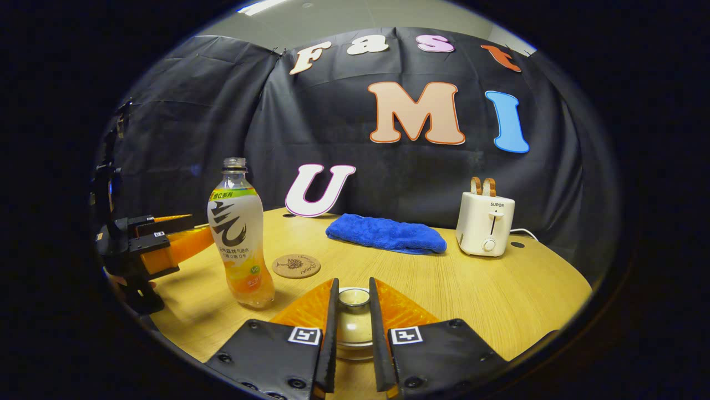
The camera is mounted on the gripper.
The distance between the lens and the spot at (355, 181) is 0.74 m.
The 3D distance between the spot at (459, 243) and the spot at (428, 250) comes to 0.12 m.
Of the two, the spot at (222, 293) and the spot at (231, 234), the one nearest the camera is the spot at (231, 234).
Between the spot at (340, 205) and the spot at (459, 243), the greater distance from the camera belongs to the spot at (340, 205).
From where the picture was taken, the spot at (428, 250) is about 0.41 m away.
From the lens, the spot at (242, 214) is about 0.15 m away.
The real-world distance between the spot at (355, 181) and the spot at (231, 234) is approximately 0.62 m.
